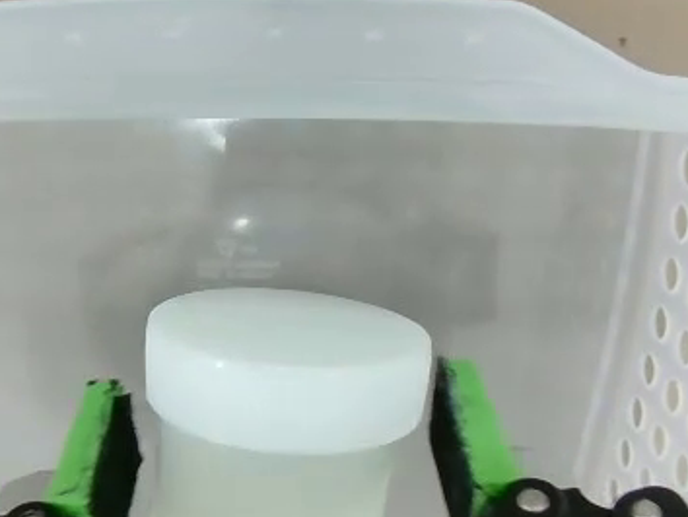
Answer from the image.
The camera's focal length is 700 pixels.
Q1. From where the camera stands, is the surface at [26, 214] or the conical flask near [275, 366] closer?
A1. the conical flask near [275, 366]

Q2. Is the surface at [550, 241] at less than 6.4cm from the camera?
A2. no

Q3. Let me know the depth of the surface at [477, 173]. I need it in centimeters. No need to be exact.
A3. 15cm

Q4. I'm wondering how far the conical flask near [275, 366] is from the surface at [467, 137]. I need it in centimeters. No need to be exact.
A4. 7cm

Q5. Tell which is farther away: the surface at [234, 323] or the surface at [467, 137].
A5. the surface at [467, 137]

Q6. Find the distance between the surface at [401, 284] and the camera. I need it in centimeters. No need to be exact.
A6. 16cm

